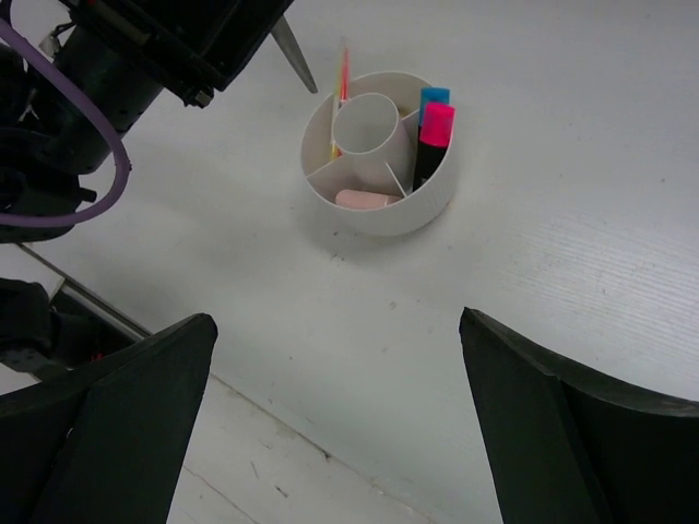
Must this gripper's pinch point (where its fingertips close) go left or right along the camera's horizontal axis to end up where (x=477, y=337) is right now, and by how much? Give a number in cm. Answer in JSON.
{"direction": "right", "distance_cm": 4.3}

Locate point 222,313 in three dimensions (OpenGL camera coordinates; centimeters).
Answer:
(-15.3, -5.8, -51.0)

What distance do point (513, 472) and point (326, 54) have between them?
0.581 meters

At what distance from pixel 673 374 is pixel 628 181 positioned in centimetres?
17.8

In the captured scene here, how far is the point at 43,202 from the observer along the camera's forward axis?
0.965 feet

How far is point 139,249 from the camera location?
0.582 meters

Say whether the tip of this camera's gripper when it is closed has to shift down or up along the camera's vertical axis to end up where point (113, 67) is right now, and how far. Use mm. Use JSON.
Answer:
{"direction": "up", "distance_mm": 136}

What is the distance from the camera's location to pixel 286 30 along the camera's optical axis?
0.290 meters

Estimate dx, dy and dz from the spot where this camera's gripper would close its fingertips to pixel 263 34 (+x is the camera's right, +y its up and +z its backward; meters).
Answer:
(-0.050, 0.163, -0.118)

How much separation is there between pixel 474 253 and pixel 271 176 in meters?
0.270

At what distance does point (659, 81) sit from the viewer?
422 millimetres

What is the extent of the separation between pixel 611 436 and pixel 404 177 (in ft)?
1.229

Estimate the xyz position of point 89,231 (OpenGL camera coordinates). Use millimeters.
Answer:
(-383, 48, -623)

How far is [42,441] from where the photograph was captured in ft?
0.223

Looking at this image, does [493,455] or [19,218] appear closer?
[493,455]

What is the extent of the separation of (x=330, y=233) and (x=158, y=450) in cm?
39.6

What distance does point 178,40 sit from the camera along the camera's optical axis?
0.247 metres

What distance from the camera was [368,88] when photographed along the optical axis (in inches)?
17.03

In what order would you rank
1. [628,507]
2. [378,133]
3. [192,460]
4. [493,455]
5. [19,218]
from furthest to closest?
[192,460] → [378,133] → [19,218] → [493,455] → [628,507]

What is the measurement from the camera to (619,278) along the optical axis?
0.384 meters

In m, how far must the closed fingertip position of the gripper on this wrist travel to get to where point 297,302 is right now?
0.338

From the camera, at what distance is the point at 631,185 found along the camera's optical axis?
40.3 centimetres

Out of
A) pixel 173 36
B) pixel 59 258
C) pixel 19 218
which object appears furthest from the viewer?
pixel 59 258

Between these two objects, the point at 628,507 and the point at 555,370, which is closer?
the point at 628,507

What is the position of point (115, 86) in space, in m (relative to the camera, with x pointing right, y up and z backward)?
(-0.143, 0.108, -0.259)

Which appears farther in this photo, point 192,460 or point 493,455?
point 192,460

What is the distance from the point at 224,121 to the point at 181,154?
77 millimetres
